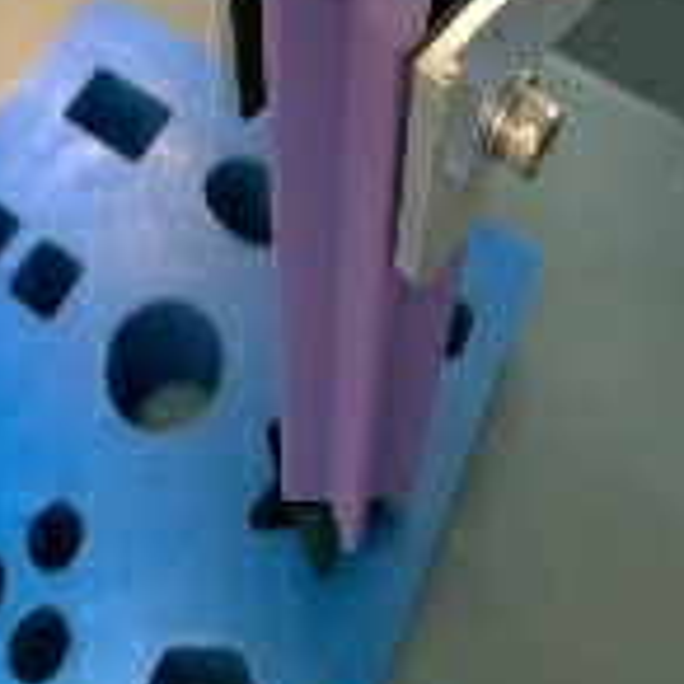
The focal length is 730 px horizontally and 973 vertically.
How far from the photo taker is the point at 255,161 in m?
0.31

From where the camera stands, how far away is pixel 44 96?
31.3 centimetres

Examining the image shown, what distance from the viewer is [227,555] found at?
24.1cm

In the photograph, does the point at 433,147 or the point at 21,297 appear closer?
the point at 433,147

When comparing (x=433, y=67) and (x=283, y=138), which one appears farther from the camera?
(x=283, y=138)

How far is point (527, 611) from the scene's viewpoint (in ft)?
0.97

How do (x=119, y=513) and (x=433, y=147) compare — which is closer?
(x=433, y=147)

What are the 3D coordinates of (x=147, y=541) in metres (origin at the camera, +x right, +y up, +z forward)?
(-0.064, -0.049, 0.241)

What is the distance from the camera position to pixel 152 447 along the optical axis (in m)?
0.25

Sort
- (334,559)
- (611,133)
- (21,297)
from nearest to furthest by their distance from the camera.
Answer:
(334,559), (21,297), (611,133)

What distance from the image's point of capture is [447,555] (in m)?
0.30

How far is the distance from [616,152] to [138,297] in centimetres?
26.2

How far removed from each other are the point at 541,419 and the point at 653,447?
4.9 centimetres

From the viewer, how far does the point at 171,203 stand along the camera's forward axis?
0.30m

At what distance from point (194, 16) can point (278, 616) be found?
28.4 centimetres

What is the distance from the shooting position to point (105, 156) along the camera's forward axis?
0.30 meters

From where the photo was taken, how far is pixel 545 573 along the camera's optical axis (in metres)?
0.30

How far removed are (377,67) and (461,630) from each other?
21.5 cm

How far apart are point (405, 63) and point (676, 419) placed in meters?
0.27

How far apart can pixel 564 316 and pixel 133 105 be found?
0.21 m

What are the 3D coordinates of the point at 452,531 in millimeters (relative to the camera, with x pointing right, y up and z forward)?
(45, -58, 305)

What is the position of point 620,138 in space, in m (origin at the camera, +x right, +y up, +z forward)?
(0.151, 0.083, 0.401)

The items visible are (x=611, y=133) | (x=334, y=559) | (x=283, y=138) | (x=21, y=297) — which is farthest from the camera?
(x=611, y=133)
